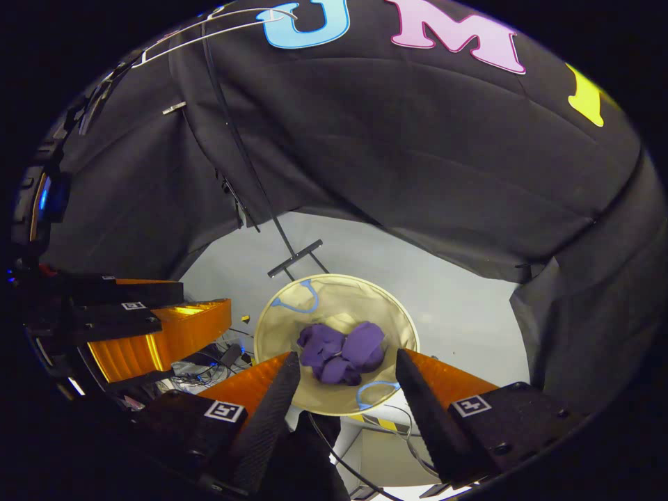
Q: depth from camera for the spot at pixel (485, 285)
A: around 0.788 m
Q: what's the real distance the spot at pixel (451, 185) to the spot at pixel (426, 219)
A: around 0.206 m
Q: For this image, determine the depth of the spot at pixel (519, 286).
A: around 0.733 m
